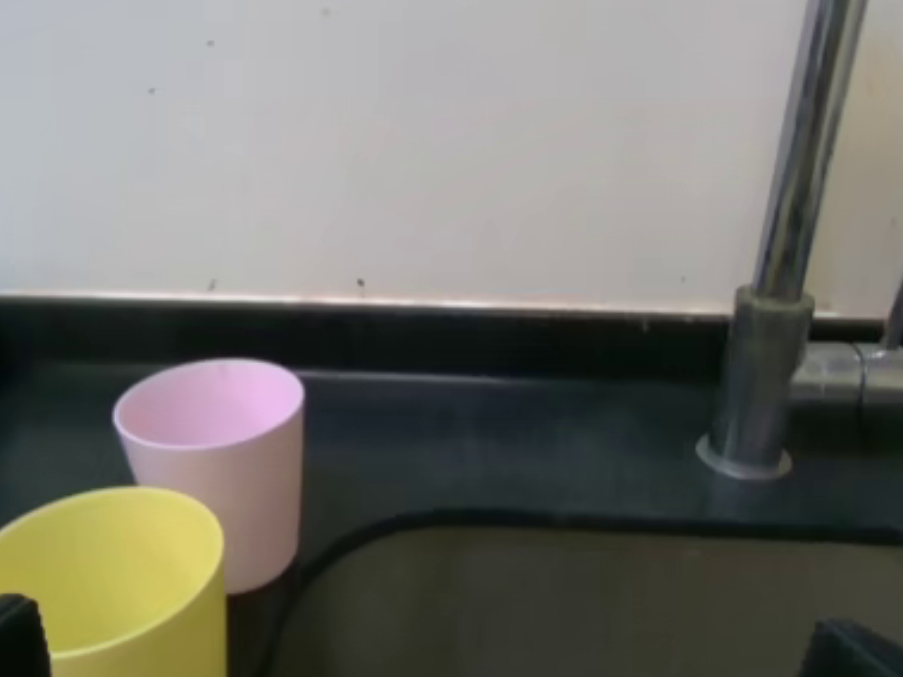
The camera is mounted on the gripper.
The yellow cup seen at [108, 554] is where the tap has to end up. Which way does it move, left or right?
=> left
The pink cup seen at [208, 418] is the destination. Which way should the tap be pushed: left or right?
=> left
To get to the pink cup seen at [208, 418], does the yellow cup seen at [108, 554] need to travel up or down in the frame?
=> up
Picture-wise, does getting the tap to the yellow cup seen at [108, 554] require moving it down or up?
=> down
